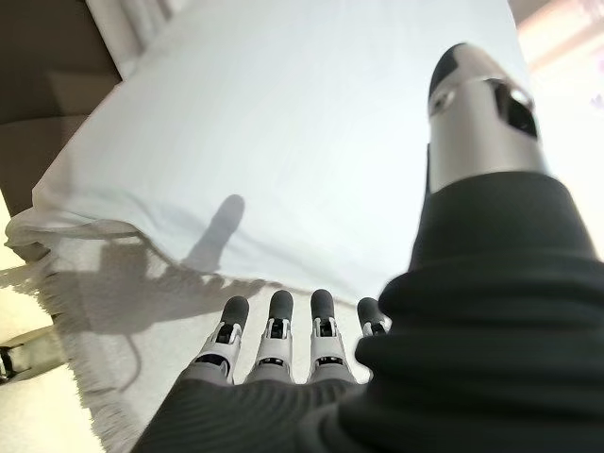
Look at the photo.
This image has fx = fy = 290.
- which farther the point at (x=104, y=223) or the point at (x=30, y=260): the point at (x=30, y=260)
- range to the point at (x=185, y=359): 27.2 cm
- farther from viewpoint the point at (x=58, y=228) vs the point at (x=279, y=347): the point at (x=58, y=228)
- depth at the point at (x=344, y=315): 25.9 cm
